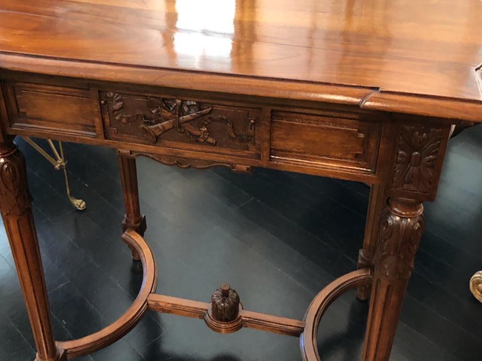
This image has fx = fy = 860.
- How long is the carved drawer front at (180, 122) physically?
- Around 0.24 m
